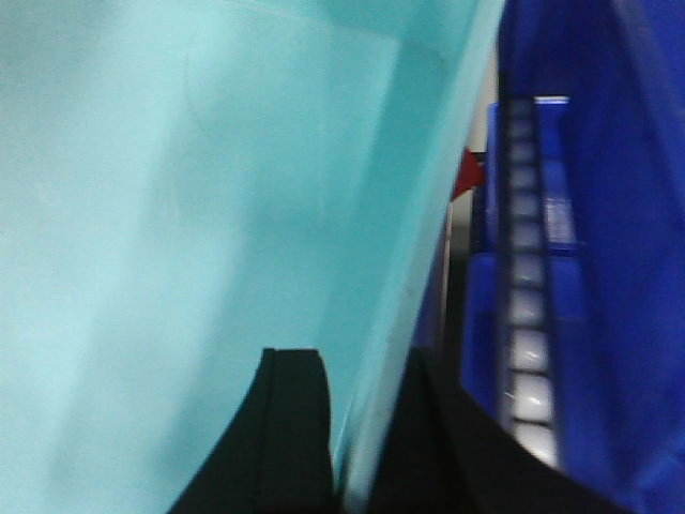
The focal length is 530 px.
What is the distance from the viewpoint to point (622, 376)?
37.8cm

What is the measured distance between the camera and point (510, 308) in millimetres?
441

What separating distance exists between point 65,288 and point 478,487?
0.18 metres

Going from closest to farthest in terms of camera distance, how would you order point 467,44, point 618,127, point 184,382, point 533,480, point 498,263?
point 533,480 → point 467,44 → point 184,382 → point 618,127 → point 498,263

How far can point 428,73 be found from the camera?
21.1 cm

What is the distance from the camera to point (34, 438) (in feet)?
0.64

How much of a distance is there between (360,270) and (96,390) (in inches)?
4.29

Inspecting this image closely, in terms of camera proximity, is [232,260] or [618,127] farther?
[618,127]

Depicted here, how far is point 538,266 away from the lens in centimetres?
46.9

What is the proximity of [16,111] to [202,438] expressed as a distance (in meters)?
0.15

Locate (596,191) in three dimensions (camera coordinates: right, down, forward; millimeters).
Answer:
(213, -41, 446)

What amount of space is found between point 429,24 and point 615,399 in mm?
322

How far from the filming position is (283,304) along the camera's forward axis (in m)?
0.21

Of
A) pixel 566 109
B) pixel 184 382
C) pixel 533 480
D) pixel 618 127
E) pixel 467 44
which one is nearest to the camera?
pixel 533 480

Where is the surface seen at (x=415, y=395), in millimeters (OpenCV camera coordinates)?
(14, 29, 99)

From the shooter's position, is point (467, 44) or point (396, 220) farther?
point (396, 220)

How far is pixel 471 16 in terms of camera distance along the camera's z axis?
0.18 meters

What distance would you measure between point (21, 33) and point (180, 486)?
188 mm

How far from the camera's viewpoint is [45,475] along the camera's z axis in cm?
19.0

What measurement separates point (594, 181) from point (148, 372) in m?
0.40

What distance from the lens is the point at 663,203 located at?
31.3 centimetres

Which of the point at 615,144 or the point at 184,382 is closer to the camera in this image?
the point at 184,382

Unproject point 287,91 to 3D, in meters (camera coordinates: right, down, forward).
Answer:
(-0.022, -0.059, 0.212)
